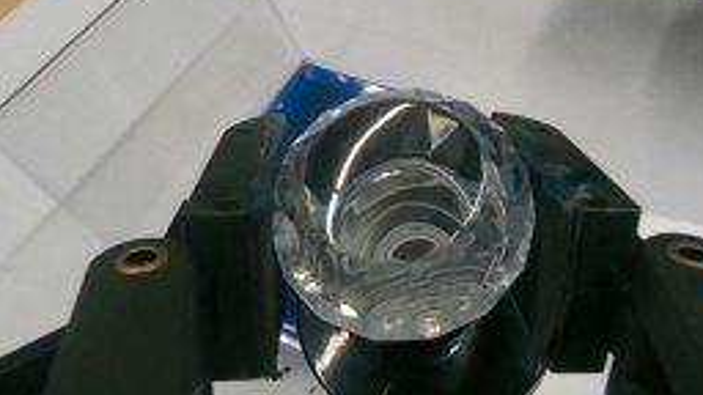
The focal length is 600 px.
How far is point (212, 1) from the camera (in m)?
0.270
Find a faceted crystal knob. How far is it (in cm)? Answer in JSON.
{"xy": [402, 215], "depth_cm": 9.4}
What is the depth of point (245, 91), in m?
0.298
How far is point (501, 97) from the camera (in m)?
0.308
